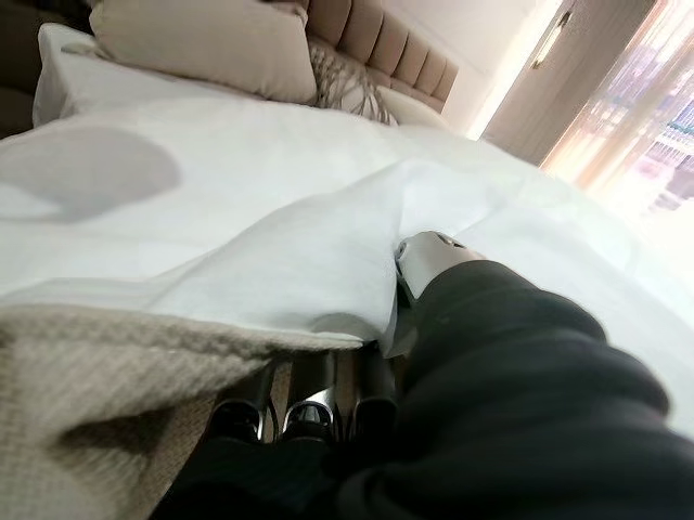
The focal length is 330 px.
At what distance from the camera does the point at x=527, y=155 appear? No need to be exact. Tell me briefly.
Looks like 2.3 meters.
